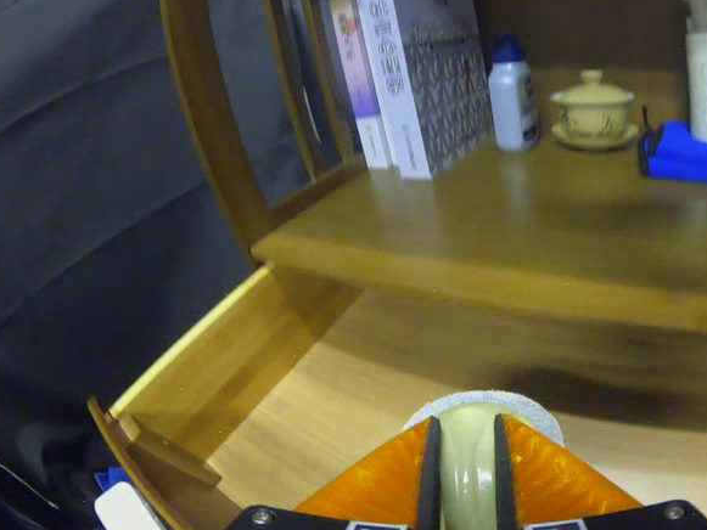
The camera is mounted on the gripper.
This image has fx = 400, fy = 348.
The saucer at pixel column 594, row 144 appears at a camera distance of 302 millimeters.
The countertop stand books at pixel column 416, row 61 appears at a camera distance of 298 millimeters.
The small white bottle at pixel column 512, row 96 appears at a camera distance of 315 millimeters.
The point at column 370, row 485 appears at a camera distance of 95 millimeters.
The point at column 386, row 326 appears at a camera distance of 364 millimeters.
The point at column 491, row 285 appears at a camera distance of 204 millimeters.
